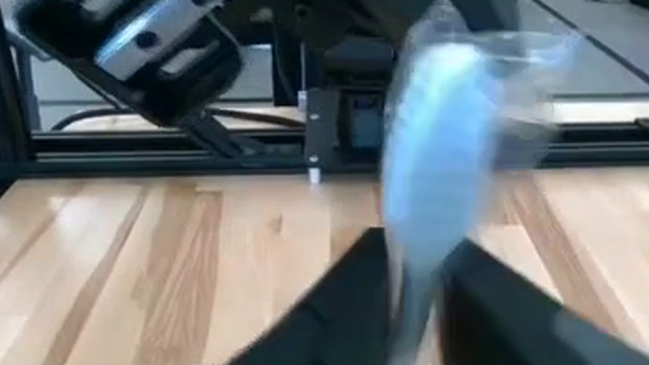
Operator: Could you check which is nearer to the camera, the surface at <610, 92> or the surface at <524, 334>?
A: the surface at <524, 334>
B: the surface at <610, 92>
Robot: A
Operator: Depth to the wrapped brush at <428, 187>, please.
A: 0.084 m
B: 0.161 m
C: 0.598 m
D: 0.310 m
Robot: A
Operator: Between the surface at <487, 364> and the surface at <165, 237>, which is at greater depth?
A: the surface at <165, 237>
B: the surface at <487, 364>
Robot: A
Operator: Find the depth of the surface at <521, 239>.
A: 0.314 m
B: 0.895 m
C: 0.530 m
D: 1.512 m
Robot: C
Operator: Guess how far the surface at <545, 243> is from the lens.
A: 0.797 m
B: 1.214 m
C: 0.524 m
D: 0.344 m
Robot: C
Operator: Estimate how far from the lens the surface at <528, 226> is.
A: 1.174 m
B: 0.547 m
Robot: B
